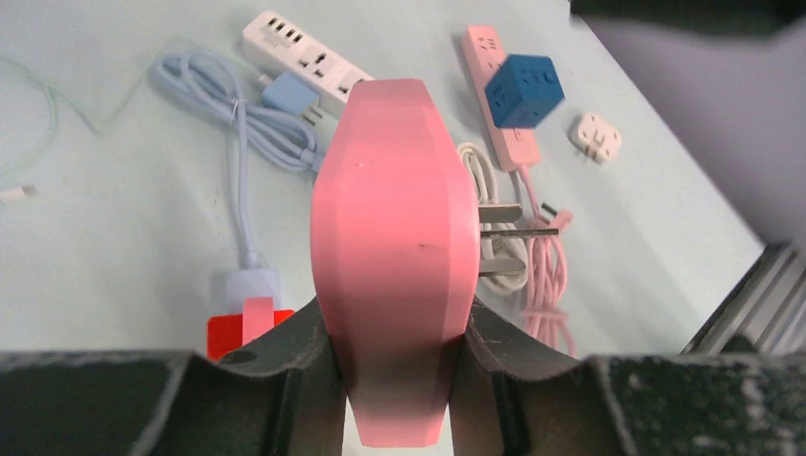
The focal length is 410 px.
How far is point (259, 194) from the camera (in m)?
0.398
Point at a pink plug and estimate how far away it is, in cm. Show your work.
Position in the image: (395, 208)
Endpoints: (312, 263), (478, 263)
Size in the image = 478 − 312 = 166 px
True size ≈ 3.1 cm
Depth = focal length × true size / size in the image = 410 × 3.1 / 166 = 7.7 cm
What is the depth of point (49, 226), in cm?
33.3
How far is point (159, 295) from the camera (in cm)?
34.1
